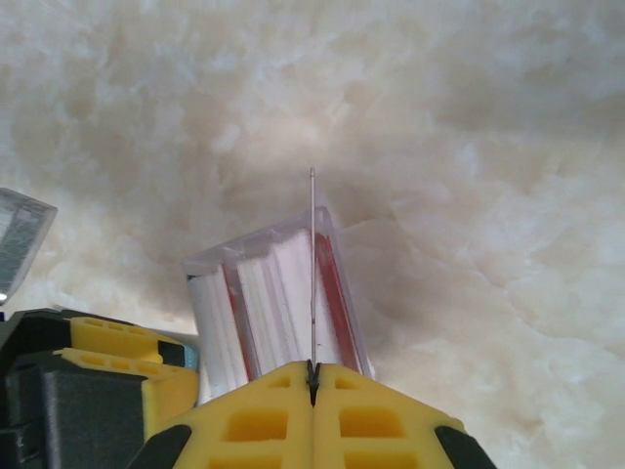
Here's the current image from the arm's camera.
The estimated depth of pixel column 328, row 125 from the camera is 238mm.
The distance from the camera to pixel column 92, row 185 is 314mm.
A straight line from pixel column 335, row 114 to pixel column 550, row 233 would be 136mm long.
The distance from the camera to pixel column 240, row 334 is 193mm.
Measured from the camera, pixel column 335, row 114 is 237mm away.
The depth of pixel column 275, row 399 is 73mm.
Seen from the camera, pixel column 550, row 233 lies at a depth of 193mm.
